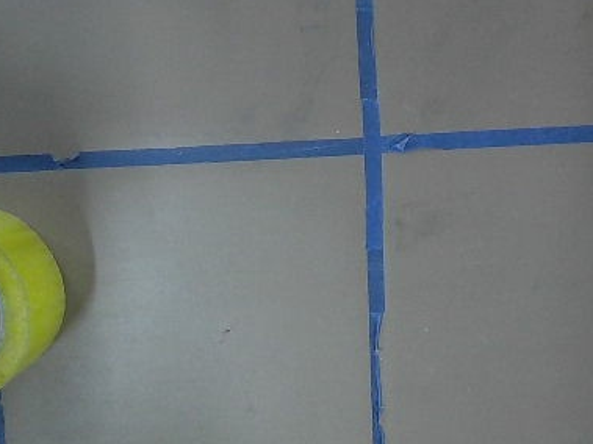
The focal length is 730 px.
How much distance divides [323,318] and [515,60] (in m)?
0.190

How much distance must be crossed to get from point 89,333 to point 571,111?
0.321 metres

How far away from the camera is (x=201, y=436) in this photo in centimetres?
46.4

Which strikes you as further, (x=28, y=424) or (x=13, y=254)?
(x=28, y=424)

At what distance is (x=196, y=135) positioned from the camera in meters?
0.436

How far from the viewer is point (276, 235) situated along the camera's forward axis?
441 mm

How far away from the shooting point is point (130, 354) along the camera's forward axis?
1.507 feet

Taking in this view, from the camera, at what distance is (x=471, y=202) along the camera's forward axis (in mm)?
430

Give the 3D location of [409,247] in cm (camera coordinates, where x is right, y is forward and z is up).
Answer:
(6.8, 43.7, -1.6)

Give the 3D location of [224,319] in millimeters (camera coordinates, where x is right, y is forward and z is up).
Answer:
(-45, 451, -61)

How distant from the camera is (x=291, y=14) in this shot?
42.2 cm

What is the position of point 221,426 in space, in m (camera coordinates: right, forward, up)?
(-0.048, 0.461, -0.130)

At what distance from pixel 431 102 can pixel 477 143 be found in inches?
1.44

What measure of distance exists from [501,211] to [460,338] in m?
0.082

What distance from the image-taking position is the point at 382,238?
437 millimetres

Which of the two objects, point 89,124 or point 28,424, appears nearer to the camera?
point 89,124

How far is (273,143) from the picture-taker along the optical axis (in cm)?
43.4

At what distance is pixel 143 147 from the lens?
44.0cm

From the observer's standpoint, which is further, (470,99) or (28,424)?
(28,424)

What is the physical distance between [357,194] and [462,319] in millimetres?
101

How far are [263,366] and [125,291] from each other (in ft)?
0.318
